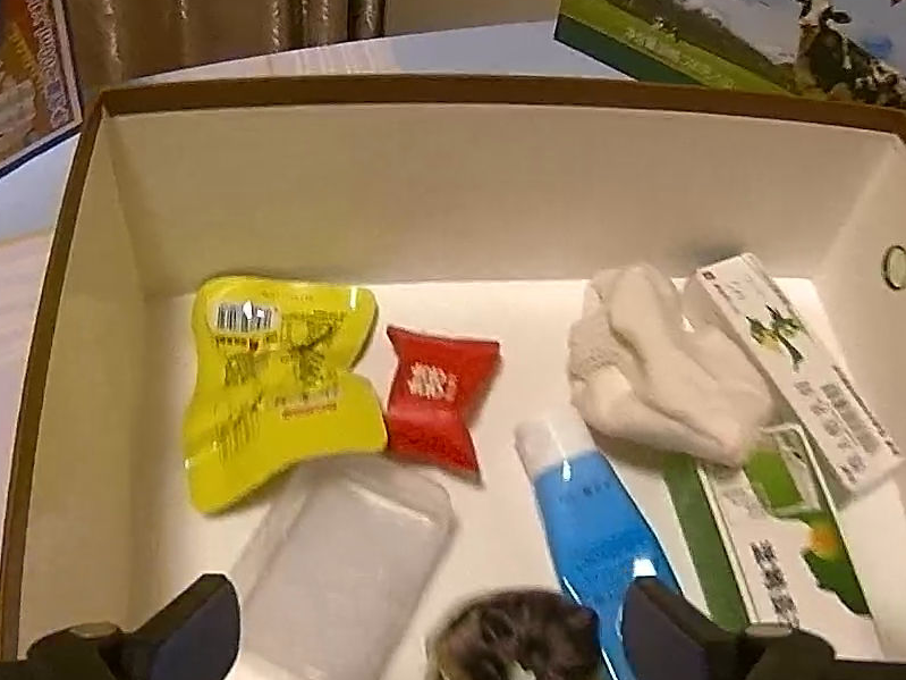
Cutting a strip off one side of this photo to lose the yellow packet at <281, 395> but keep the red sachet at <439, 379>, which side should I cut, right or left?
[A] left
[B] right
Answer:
A
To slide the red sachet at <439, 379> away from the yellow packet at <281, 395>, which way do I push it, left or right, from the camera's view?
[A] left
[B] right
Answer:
B
